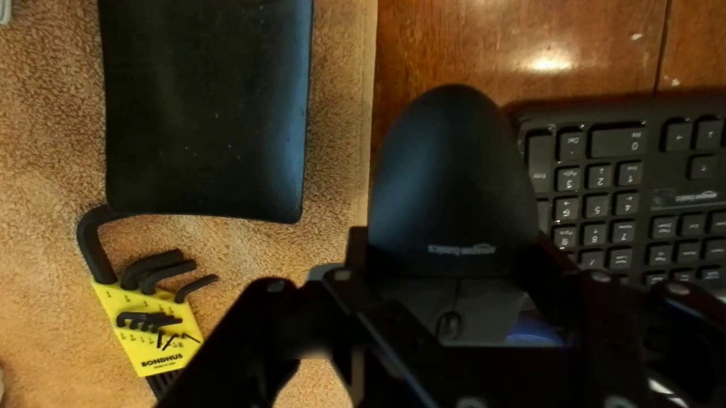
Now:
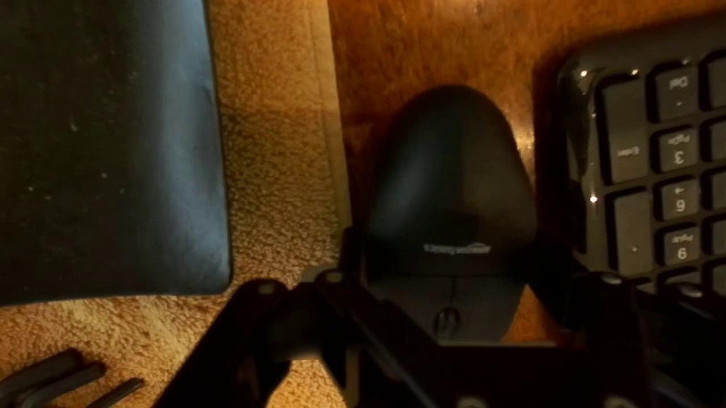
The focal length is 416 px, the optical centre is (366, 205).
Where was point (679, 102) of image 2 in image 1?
[572, 152]
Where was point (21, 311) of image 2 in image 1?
[153, 220]
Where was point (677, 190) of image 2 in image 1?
[565, 203]
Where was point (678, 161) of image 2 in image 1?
[568, 186]
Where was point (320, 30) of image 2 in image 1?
[367, 76]
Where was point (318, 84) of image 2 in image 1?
[360, 108]
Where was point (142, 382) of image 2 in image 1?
[217, 277]
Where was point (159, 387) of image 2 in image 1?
[228, 282]
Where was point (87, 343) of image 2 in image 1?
[189, 247]
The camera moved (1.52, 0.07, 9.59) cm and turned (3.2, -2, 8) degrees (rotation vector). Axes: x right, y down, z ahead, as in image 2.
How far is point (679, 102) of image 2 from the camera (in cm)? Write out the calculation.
Same point in image 1: (572, 152)
Lens distortion: small
Without the rotation = (572, 152) rotated by (-3.2, 2, -8) degrees = (581, 145)
Shift in x = 581 − 679 = -98 px
Pixels from centre = 581 − 366 = 215 px
Depth = (focal length × move right − pixels from centre × move ahead) ÷ shift = (416 × 1.52 − 215 × 9.59) ÷ (-98) = (632.32 − 2061.85) ÷ (-98) = -1429.53 ÷ (-98) = 14.6 cm
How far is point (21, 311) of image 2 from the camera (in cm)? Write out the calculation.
Same point in image 1: (153, 220)
Lens distortion: small
Without the rotation = (153, 220) rotated by (-3.2, 2, -8) degrees = (176, 271)
Shift in x = 176 − 21 = 155 px
Pixels from centre = 176 − 366 = -190 px
Depth = (focal length × move right − pixels from centre × move ahead) ÷ shift = (416 × 1.52 − (-190) × 9.59) ÷ 155 = (632.32 − (-1822.1)) ÷ 155 = 2454.42 ÷ 155 = 15.8 cm
